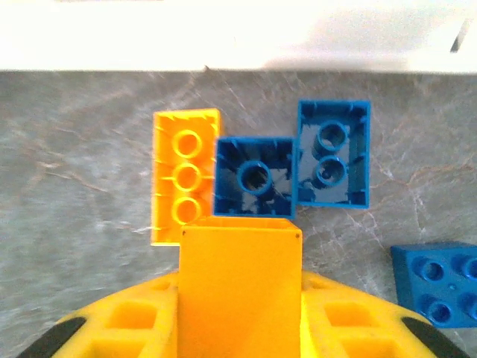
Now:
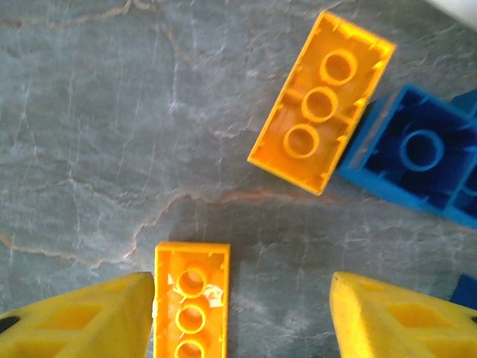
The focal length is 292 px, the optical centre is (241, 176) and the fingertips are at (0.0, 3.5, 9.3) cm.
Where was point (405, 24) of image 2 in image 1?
[237, 80]
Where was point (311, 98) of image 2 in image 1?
[180, 175]
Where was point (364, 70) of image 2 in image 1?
[210, 134]
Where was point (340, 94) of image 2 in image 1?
[199, 160]
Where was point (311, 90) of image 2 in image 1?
[176, 170]
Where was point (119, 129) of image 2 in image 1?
[69, 263]
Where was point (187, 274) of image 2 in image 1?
out of view
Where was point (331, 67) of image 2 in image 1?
[184, 146]
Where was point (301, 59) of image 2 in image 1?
[157, 153]
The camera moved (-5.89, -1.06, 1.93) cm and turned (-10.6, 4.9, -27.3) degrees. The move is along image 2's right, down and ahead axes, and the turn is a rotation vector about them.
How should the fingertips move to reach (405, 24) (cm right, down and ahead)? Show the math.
In image 1: (237, 80)
Lens distortion: small
Without the rotation = (237, 80) rotated by (10.6, -4.9, 27.3) degrees = (273, 22)
Parallax in x = 273 - 405 = -132 px
Pixels from centre = 273 - 241 = 32 px
Depth = (focal length * move right - pixels from centre * move ahead) / parallax = (292 * (-5.89) - 32 * 1.93) / (-132) = (-1719.88 - 61.76) / (-132) = -1781.64 / (-132) = 13.5 cm
Right of the camera = (x - centre x) * depth / focal length = (405 - 241) * 13.5 / 292 = 7.6 cm
Down from the camera = (y - centre y) * depth / focal length = (24 - 176) * 13.5 / 292 = -7.0 cm
From the fingertips = (right, down, depth) - fingertips = (7.6, -7.0, 13.5) - (0.0, 3.5, 9.3) = (7.6, -10.5, 4.2) cm
Would closing now pinch that exact spot? no
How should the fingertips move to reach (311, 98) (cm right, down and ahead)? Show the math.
In image 1: (180, 175)
Lens distortion: small
Without the rotation = (180, 175) rotated by (10.6, -4.9, 27.3) degrees = (173, 86)
Parallax in x = 173 - 311 = -138 px
Pixels from centre = 173 - 241 = -68 px
Depth = (focal length * move right - pixels from centre * move ahead) / parallax = (292 * (-5.89) - (-68) * 1.93) / (-138) = (-1719.88 - (-131.24)) / (-138) = -1588.64 / (-138) = 11.5 cm
Right of the camera = (x - centre x) * depth / focal length = (311 - 241) * 11.5 / 292 = 2.8 cm
Down from the camera = (y - centre y) * depth / focal length = (98 - 176) * 11.5 / 292 = -3.1 cm
From the fingertips = (right, down, depth) - fingertips = (2.8, -3.1, 11.5) - (0.0, 3.5, 9.3) = (2.8, -6.6, 2.2) cm
Would closing now pinch that exact spot? no
